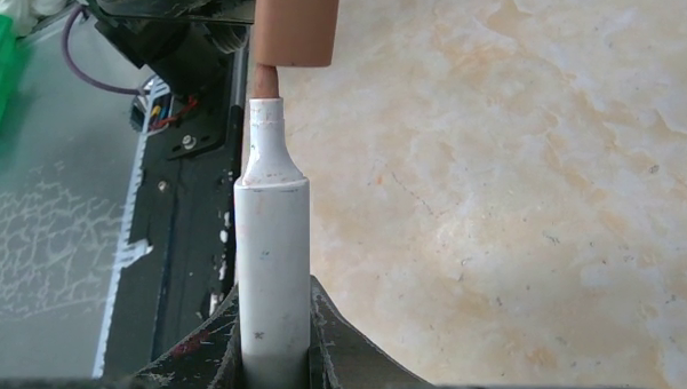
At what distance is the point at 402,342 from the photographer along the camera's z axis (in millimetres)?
310

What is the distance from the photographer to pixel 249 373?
0.091 m

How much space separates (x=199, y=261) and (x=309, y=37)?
14.07 inches

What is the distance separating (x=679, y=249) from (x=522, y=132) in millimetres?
117

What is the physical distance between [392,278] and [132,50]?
0.303 meters

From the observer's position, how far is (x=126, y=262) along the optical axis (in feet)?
1.431

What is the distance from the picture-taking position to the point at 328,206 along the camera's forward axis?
1.259 ft

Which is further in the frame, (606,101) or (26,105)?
(26,105)

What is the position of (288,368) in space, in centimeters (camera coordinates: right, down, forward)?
(-1.0, 3.3, 9.1)

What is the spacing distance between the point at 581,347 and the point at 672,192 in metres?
0.102

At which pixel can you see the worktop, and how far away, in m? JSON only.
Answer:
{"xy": [554, 172], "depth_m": 0.326}

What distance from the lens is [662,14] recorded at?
351mm

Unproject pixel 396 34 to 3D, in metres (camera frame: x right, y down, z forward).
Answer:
(0.045, -0.139, 0.445)

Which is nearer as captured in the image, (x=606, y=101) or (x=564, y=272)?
(x=564, y=272)

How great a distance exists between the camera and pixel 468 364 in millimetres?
289

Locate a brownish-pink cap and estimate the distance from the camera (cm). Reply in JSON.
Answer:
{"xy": [300, 4], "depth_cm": 7.6}

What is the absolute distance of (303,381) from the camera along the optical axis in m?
0.092

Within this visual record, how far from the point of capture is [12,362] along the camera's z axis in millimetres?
436

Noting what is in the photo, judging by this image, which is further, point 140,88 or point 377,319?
point 140,88
